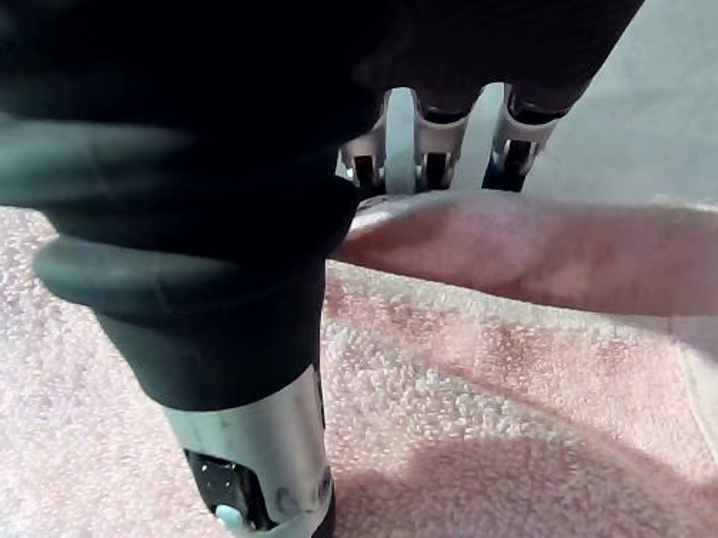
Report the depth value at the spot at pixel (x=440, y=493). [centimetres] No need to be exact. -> The camera is 9 cm from the spot at pixel (x=440, y=493).
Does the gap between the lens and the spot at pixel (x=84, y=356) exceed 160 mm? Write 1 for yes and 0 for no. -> 0
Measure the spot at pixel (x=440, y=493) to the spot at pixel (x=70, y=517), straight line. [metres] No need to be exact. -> Around 0.09 m.
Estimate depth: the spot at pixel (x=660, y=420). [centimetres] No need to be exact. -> It's 11 cm away.
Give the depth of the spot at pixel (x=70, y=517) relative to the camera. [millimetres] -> The spot at pixel (x=70, y=517) sits about 96 mm away.
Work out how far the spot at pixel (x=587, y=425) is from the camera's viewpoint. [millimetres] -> I'd estimate 104 mm.
